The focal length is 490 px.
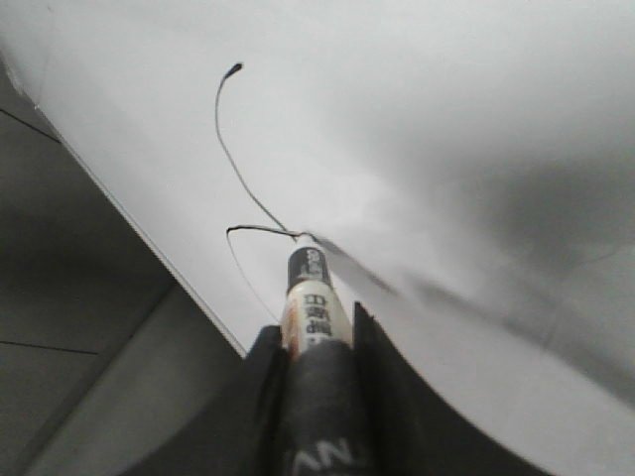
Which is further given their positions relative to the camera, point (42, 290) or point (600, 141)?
point (42, 290)

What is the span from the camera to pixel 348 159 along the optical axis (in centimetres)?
15.3

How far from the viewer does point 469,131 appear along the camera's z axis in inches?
4.35

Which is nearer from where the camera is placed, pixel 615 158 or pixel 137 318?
pixel 615 158

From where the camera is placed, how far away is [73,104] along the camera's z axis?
1.478 feet

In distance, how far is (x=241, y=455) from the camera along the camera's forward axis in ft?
0.213

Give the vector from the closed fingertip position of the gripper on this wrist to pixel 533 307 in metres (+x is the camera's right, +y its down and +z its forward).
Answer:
(0.052, -0.011, 0.008)

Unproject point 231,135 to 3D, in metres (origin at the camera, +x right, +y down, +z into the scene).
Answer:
(-0.036, -0.040, 0.214)

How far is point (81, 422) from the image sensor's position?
1344mm

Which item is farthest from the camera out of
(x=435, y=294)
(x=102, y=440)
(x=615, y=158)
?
(x=102, y=440)

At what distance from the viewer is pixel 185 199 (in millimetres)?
327

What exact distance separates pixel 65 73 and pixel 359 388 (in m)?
0.421

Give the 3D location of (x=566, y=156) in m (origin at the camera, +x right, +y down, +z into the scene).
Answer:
(0.049, -0.014, 0.097)

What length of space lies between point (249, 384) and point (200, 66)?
15.8cm

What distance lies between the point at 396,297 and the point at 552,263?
69 millimetres

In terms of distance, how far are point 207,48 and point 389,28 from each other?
10.1 centimetres

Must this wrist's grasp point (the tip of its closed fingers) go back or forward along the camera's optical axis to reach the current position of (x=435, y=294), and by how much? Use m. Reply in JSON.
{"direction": "forward", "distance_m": 0.038}

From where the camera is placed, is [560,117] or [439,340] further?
[439,340]

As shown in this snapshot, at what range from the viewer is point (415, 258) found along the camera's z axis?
153mm

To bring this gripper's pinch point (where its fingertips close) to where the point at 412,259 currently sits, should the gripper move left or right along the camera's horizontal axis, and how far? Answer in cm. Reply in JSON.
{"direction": "right", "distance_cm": 2.8}

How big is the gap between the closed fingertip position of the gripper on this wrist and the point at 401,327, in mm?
73

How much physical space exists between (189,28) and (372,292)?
128mm

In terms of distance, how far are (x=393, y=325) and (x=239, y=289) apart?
16.7cm

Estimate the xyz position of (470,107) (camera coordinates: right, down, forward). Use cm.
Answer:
(3.4, -2.6, 10.7)

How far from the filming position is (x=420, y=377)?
8.3cm

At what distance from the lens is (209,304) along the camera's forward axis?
0.431 m

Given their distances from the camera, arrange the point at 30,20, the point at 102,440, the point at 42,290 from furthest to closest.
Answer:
the point at 102,440, the point at 42,290, the point at 30,20
